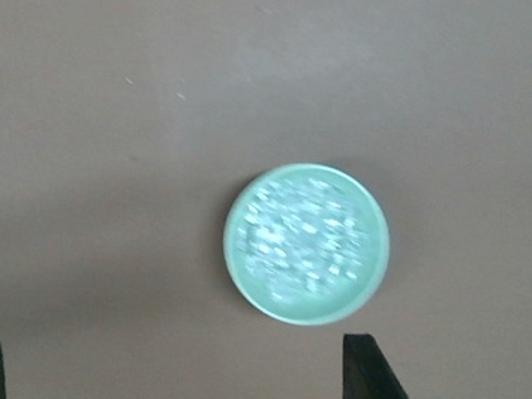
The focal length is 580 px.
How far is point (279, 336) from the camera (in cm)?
53.9
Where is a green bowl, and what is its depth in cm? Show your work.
Location: (286, 227)
Endpoints: (224, 244), (388, 244)
Apparent span = 388 - 224 = 164 px
Physical span ≈ 14.0 cm
Depth = focal length × physical span / apparent span = 580 × 14.0 / 164 = 49.5 cm
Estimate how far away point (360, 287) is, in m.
0.495
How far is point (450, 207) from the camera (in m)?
0.536
